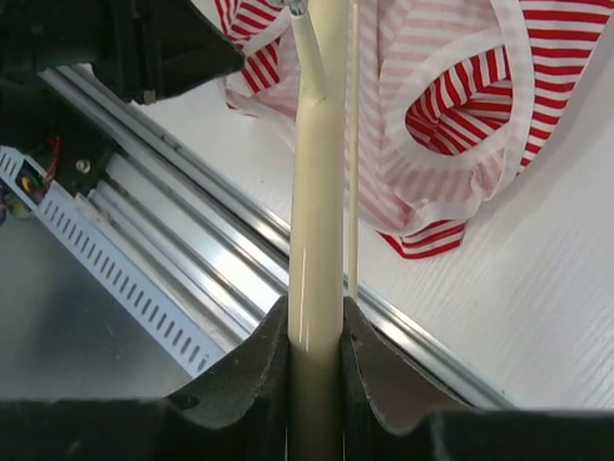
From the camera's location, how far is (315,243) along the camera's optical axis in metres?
0.111

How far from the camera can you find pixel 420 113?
0.303 metres

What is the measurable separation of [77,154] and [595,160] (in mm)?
445

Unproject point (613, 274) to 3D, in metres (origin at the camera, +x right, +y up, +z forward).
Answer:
(0.187, -0.027, 0.289)

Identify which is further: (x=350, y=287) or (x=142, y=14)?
(x=350, y=287)

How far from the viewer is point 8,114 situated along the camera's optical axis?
455mm

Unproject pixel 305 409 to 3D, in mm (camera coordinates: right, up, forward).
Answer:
(0, -37, 101)

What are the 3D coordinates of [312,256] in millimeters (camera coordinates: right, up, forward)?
(1, -6, 110)

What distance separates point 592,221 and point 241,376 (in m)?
0.284

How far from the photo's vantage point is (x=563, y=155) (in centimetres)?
30.3

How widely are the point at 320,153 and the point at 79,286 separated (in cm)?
44.0

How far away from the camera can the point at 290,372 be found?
10.1 centimetres

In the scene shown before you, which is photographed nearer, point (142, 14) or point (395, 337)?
point (142, 14)

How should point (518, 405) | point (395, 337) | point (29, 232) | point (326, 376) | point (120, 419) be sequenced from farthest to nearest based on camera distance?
point (29, 232) → point (395, 337) → point (518, 405) → point (326, 376) → point (120, 419)

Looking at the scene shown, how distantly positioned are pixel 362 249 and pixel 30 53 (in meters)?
0.234

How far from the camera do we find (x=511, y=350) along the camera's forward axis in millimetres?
313

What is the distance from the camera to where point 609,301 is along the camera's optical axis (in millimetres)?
289

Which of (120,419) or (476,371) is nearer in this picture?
(120,419)

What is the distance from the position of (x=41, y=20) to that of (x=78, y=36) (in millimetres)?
19

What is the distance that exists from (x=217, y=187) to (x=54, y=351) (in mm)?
251

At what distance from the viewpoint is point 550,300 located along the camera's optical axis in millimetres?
304

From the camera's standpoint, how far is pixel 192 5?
0.992ft

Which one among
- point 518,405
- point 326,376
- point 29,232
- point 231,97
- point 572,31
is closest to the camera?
point 326,376
